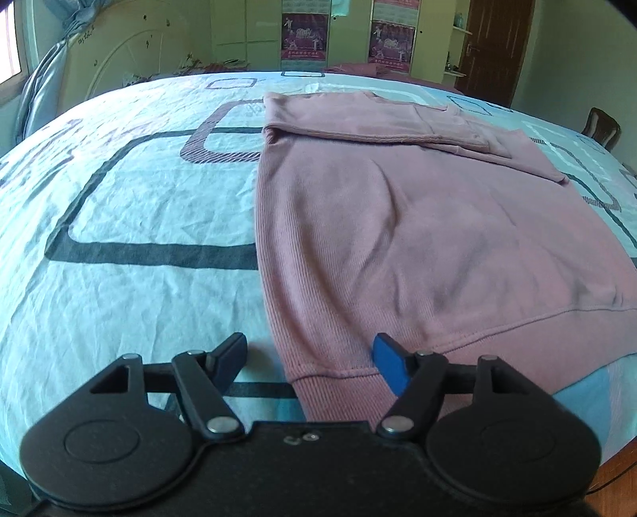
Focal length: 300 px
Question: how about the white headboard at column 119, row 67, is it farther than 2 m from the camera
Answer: no

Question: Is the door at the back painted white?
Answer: No, the door at the back is dark brown.

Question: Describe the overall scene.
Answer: The gripper is over a bed in a bedroom, with a partly folded garment laid out on a patterned sheet. Behind it are a headboard, pale cabinets with posters or calendars on them, and a brown door. A chair back shows at the right and a curtain hangs at the left.

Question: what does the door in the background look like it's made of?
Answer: It looks like wood.

